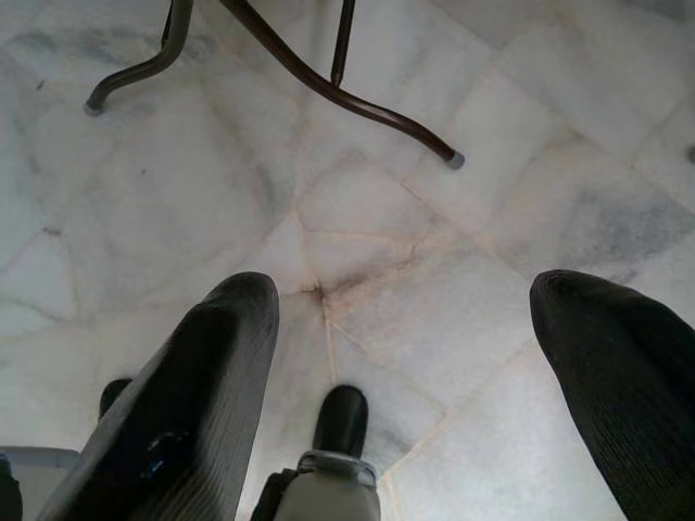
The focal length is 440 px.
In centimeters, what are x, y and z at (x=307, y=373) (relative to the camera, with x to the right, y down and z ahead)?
(-6.1, 17.4, 66.2)

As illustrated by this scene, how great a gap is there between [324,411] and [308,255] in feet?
0.780

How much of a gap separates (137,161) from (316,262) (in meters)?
0.366

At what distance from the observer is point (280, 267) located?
69.7 cm

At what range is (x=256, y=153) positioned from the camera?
2.422 feet

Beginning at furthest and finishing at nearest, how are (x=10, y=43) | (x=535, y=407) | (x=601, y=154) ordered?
(x=10, y=43), (x=601, y=154), (x=535, y=407)

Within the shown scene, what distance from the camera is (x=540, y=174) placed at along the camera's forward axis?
706mm

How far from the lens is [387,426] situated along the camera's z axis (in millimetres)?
643

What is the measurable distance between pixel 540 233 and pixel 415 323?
243 mm

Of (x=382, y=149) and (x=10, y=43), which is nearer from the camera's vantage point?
(x=382, y=149)

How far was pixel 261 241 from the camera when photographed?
2.321ft

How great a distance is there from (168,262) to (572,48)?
80.7 cm

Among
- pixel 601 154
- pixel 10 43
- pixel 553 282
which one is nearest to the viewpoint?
pixel 553 282

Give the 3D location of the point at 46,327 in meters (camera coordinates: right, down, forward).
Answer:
(-0.487, 0.109, 0.702)

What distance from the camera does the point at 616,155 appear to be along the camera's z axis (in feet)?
2.342

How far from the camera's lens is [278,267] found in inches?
27.45

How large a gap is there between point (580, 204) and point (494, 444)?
15.49 inches

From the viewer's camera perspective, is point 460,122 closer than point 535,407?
No

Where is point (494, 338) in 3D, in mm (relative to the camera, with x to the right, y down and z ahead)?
(220, 119, 659)

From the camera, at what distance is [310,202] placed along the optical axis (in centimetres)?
71.4

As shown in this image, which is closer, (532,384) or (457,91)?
(532,384)

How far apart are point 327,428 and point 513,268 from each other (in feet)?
1.211

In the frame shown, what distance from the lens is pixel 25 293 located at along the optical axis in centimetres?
71.5
